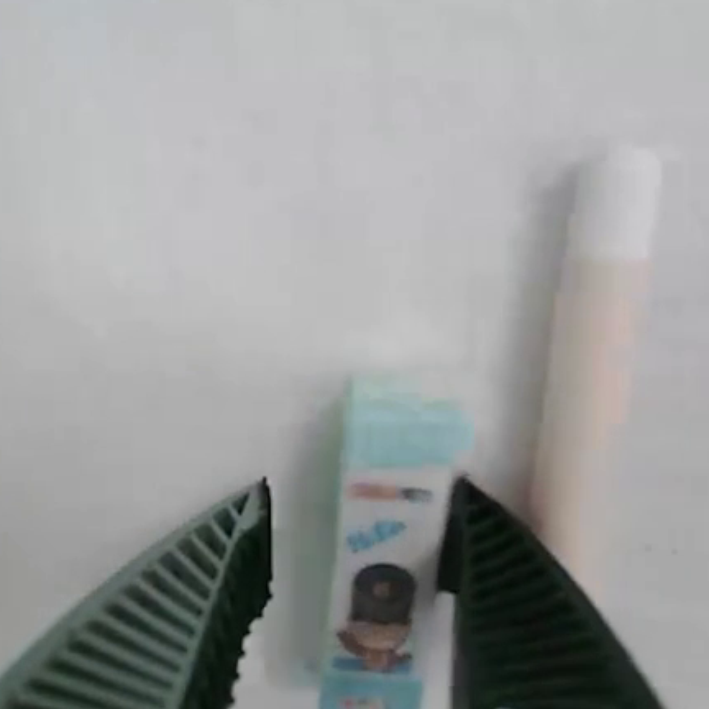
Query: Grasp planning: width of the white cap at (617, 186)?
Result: approx. 13 mm
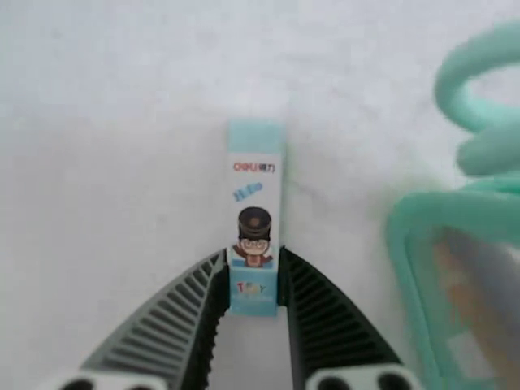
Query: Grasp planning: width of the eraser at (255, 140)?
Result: approx. 17 mm
